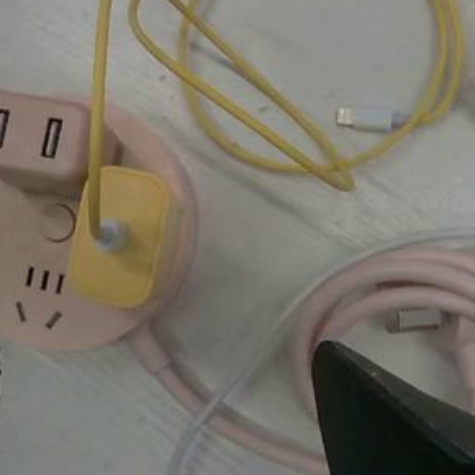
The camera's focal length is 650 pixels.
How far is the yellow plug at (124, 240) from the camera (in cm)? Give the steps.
Actual span ≈ 4.2 cm
Edge pixels: (109, 303), (141, 171)
Apparent span = √((141 - 109)² + (303 - 171)²) = 136 px
Depth = focal length · actual span / apparent span = 650 · 4.2 / 136 = 20.1 cm
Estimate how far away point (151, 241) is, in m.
0.20
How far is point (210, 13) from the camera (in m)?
0.27
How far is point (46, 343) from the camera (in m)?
0.25
